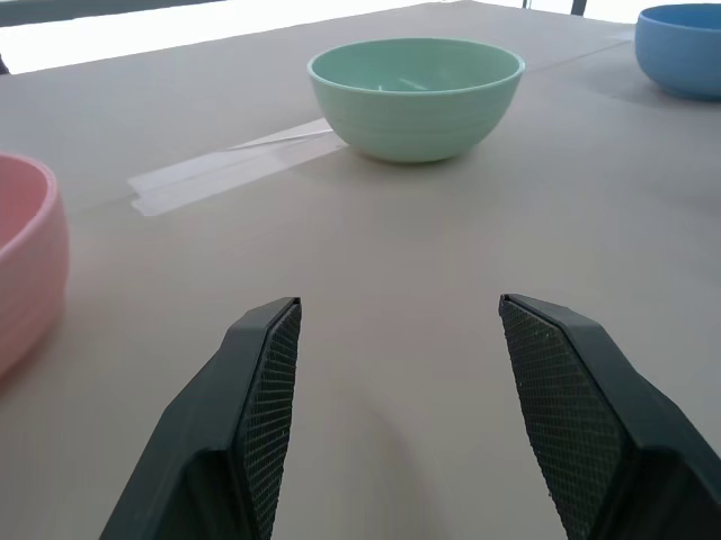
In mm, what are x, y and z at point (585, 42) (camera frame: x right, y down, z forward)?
(304, -313, 593)

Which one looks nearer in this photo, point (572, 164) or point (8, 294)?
point (8, 294)

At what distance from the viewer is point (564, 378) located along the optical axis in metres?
0.072

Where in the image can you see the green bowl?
(415, 93)

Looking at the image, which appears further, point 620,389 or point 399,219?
point 399,219

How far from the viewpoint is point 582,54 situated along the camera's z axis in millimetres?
540

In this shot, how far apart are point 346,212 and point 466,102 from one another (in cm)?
9.6

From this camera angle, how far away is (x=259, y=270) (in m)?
0.228

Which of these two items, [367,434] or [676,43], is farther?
[676,43]

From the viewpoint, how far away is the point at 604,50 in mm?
554

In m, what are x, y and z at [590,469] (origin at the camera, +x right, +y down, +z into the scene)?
(0.034, 0.029, 0.065)

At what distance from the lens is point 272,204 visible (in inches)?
11.12

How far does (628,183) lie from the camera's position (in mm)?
280

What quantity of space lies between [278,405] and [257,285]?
0.478ft

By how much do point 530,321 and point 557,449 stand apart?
0.080ft

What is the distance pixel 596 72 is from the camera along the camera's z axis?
0.476 m

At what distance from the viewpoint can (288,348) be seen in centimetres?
9.0

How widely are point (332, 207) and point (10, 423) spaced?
0.608 ft
